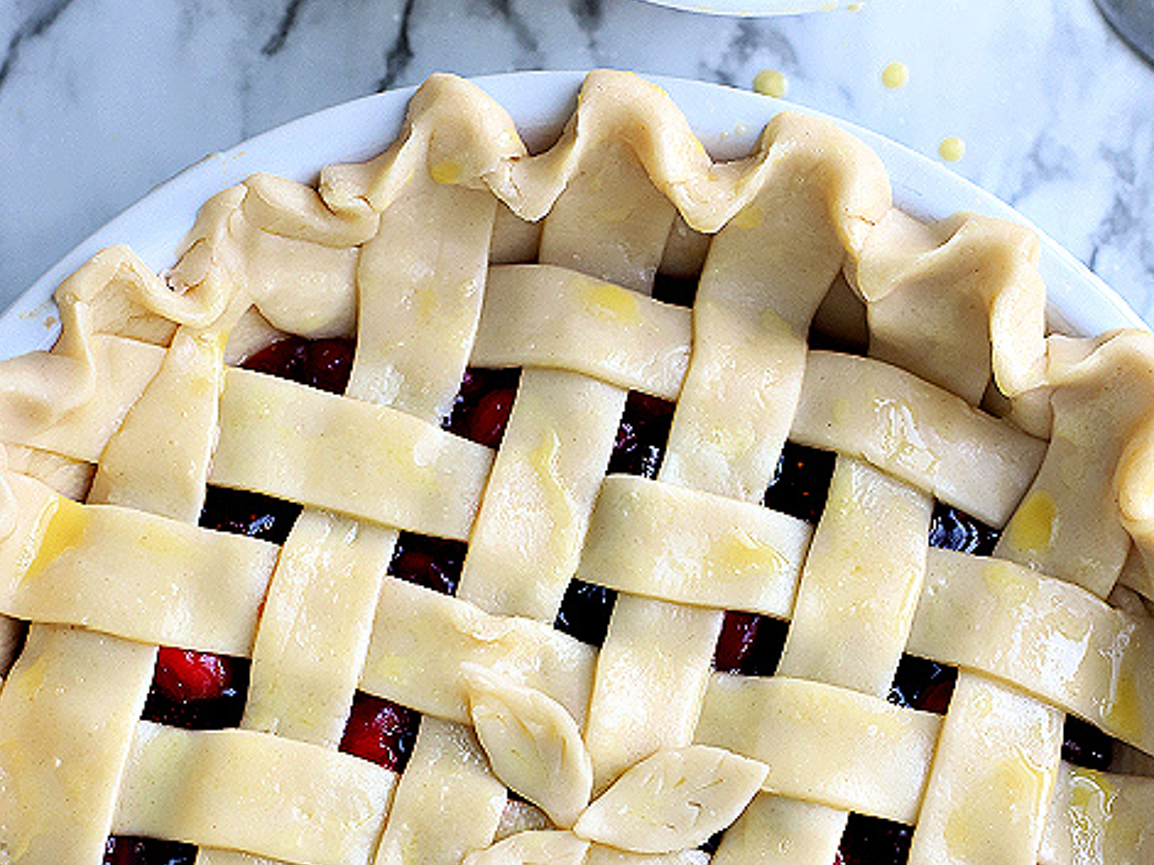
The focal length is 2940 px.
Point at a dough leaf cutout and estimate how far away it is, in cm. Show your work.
Location: (675, 800)
Edges: (577, 834), (765, 768)
Size in the image = √((765 − 577)² + (834 − 768)²) = 199 px
Actual size ≈ 3.5 cm
Depth = focal length × actual size ÷ size in the image = 2940 × 3.5 ÷ 199 = 51.7 cm
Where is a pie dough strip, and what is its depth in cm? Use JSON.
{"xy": [621, 729], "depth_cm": 51.7}
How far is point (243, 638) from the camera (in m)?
0.517
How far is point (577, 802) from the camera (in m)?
0.513
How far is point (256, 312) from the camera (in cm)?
52.8
